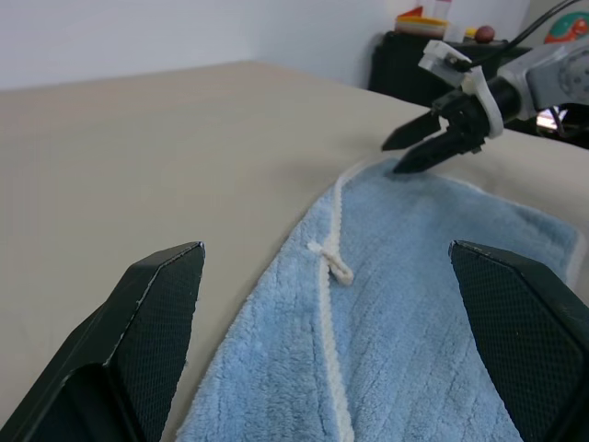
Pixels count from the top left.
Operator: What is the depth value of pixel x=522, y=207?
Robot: 35.6 centimeters
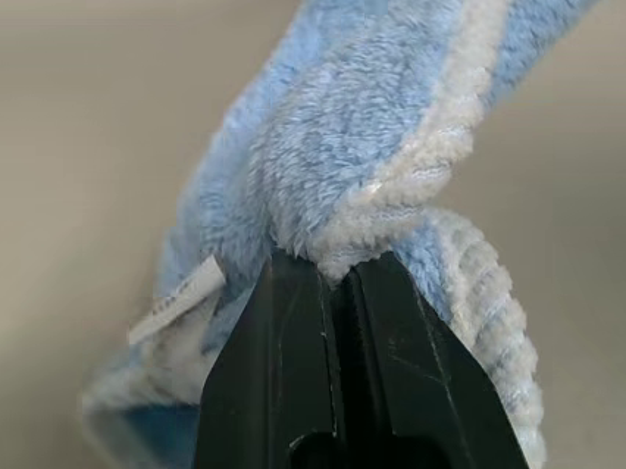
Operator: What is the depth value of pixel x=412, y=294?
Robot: 7.6 centimeters
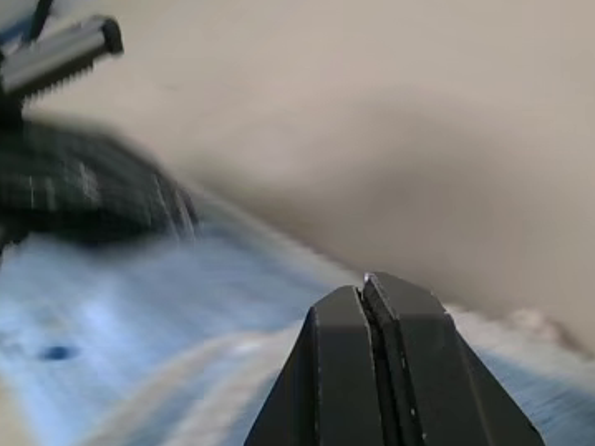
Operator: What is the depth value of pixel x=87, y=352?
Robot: 22.8 centimeters
